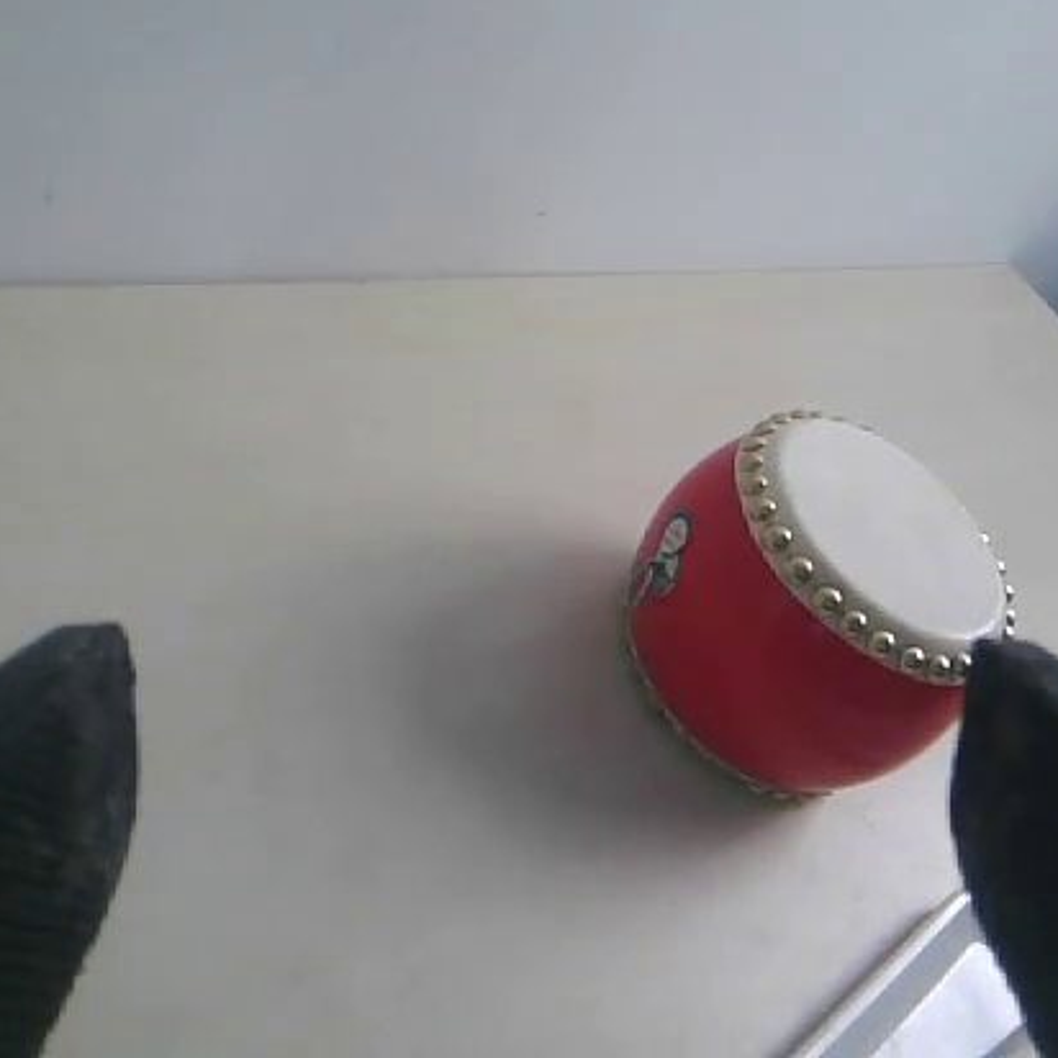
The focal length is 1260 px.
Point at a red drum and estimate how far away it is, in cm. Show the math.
Position in the image: (810, 625)
Edge pixels: (681, 478), (941, 738)
Size in pixels = √((941 - 681)² + (738 - 478)²) = 368 px
Real size ≈ 13.3 cm
Depth = focal length × real size / size in pixels = 1260 × 13.3 / 368 = 45.5 cm
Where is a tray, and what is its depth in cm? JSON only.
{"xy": [918, 1013], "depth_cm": 45.7}
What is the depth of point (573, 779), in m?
0.455
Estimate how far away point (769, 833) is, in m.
0.481
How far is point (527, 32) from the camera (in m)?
0.524
